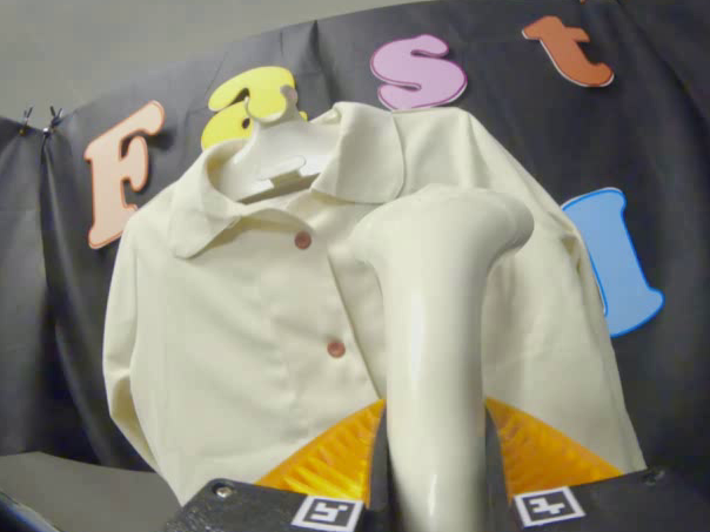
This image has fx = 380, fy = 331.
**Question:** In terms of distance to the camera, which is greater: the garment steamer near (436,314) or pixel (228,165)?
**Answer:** pixel (228,165)

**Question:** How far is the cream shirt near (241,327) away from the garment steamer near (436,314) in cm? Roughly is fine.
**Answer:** 21

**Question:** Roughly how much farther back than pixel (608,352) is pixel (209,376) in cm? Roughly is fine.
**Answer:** 4

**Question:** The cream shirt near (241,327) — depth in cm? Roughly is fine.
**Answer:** 30

